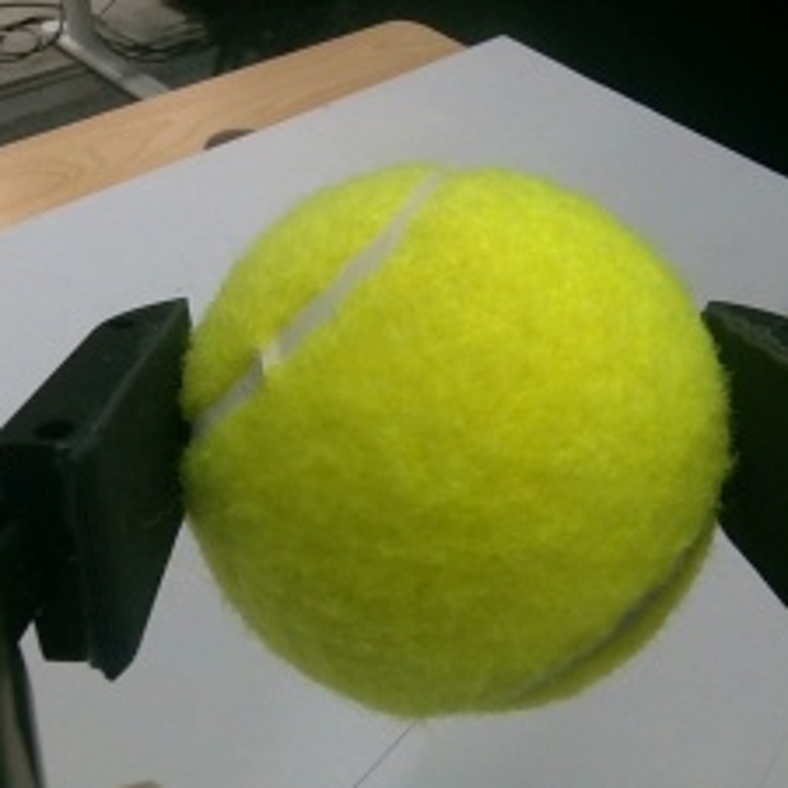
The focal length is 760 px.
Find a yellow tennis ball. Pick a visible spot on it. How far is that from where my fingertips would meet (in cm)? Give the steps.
Where the fingertips would meet: at (429, 387), depth ≈ 10.8 cm
Yellow tennis ball: at (457, 436), depth ≈ 7.8 cm
Ahead = object depth - fingertip depth = 7.8 - 10.8 = -3.0 cm
Right of the fingertips ≈ 0.2 cm
Down from the fingertips ≈ 0.6 cm
Distance = √(ahead² + right² + down²) = √((-3.0)² + 0.2² + 0.6²) = 3.1 cm
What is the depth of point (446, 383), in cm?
7.8
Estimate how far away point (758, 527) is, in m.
0.10
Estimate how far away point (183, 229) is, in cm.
38.6
